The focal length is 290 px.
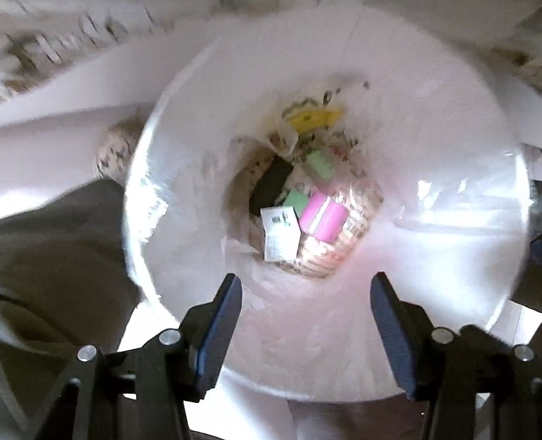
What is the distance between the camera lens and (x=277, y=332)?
222mm

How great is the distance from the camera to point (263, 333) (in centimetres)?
21.1

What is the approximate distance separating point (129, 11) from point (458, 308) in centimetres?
28.2

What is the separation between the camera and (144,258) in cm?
14.3

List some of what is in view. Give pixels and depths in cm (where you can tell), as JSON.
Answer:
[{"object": "pink box", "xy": [323, 217], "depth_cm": 38.1}, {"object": "clear plastic bag", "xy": [427, 164]}, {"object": "printed label", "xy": [280, 234], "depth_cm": 37.8}]

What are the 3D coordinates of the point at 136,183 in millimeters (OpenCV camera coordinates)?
(-68, -18, 136)

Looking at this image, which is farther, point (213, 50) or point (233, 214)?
point (233, 214)

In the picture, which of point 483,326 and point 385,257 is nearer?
point 483,326

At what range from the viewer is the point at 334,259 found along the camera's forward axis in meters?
0.392

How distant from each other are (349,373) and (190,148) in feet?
0.590

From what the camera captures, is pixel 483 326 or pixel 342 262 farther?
pixel 342 262

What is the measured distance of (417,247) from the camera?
0.256m

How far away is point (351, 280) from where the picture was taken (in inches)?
13.06

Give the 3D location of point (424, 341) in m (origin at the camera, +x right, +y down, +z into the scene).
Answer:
(0.044, 0.037, 0.073)

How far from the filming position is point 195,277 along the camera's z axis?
0.193 meters

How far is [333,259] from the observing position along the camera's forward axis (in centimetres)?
39.2

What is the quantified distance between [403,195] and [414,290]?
0.340 feet

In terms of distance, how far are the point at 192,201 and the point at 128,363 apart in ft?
0.496
